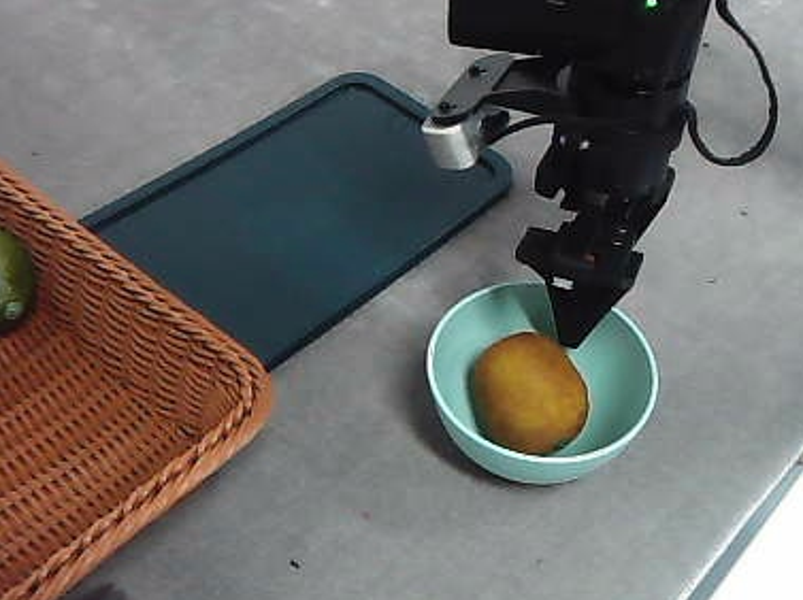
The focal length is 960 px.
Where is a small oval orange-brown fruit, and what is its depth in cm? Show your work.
Location: (529, 392)
Edge pixels: (530, 332), (530, 454)
Span in the image = 454 - 332 = 122 px
Real span ≈ 6.9 cm
Distance = focal length · real span / span in the image = 960 · 6.9 / 122 = 54.3 cm
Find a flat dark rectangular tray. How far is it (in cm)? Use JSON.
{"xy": [305, 203], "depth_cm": 62.8}
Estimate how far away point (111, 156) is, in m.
0.64
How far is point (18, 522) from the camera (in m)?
0.47
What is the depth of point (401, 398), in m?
0.55
